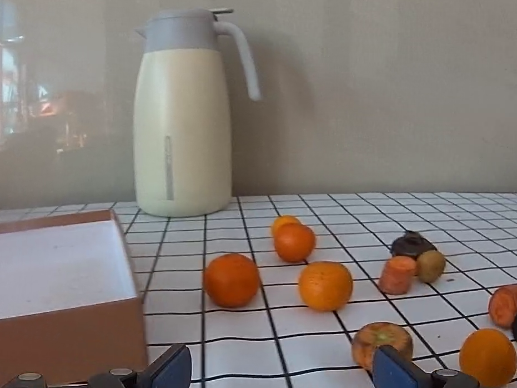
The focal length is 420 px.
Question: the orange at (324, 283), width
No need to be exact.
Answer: about 39 millimetres

